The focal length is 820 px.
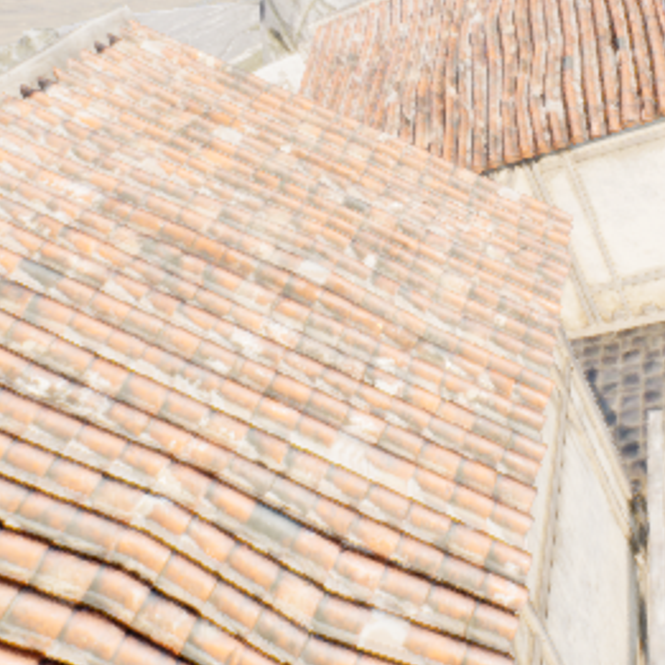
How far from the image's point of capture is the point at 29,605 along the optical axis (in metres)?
3.56

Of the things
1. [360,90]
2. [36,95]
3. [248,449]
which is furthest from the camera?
[360,90]

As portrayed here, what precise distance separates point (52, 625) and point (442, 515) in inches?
71.2

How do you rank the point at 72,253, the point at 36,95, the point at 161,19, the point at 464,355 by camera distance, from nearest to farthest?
the point at 72,253
the point at 464,355
the point at 36,95
the point at 161,19

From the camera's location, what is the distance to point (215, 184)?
5676 mm

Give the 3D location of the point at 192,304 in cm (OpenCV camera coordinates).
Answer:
(-79, -21, 493)

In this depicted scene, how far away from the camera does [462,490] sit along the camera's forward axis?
4.46 meters

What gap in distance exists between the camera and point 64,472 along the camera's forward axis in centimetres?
398

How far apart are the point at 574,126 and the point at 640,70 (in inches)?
36.3

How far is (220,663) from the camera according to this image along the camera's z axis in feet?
12.0

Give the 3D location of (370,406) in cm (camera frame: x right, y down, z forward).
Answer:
(24, 37, 475)

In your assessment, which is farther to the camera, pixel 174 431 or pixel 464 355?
pixel 464 355

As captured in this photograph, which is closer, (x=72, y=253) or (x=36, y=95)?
(x=72, y=253)

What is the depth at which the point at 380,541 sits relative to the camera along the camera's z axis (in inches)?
166

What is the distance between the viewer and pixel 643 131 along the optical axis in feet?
27.8

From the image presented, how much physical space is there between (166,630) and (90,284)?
1.98 meters

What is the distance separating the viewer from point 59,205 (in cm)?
514

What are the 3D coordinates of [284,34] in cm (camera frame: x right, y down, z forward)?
(-136, -839, 2193)

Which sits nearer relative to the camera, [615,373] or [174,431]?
[174,431]

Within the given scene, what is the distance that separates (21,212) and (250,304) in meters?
1.45

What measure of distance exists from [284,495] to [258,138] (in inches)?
123

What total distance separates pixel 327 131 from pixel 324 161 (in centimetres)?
41

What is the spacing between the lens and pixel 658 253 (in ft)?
30.7
